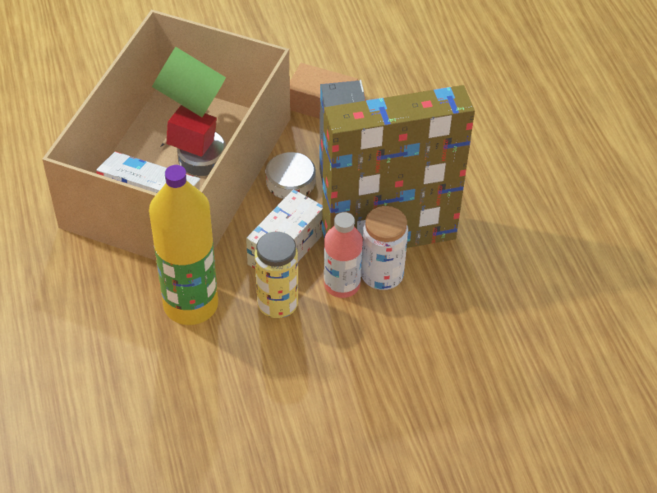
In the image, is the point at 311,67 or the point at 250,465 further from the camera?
the point at 311,67

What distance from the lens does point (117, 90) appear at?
2191mm

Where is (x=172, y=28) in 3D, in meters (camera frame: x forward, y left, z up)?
(2.244, 0.273, 0.380)

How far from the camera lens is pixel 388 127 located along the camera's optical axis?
1891 millimetres

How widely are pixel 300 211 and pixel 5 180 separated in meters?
0.528

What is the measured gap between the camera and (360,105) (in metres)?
1.909

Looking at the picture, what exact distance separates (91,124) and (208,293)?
1.228 feet

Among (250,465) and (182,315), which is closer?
(250,465)

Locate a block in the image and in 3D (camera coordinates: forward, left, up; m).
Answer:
(190, 131), at (2.161, 0.231, 0.194)

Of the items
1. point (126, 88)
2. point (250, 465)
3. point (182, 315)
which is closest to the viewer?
point (250, 465)

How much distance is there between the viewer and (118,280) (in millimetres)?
2082

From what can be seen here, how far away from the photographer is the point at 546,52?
2.431 m

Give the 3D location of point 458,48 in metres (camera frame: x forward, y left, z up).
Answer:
(2.433, -0.246, 0.374)

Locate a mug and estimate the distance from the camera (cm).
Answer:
(189,81), 212.5 cm

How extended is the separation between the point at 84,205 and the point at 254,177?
12.04 inches

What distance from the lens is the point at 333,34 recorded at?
2.452m

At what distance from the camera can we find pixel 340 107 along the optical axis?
1906 mm

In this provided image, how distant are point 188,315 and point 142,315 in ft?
0.271

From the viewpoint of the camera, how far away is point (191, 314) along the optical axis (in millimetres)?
2007
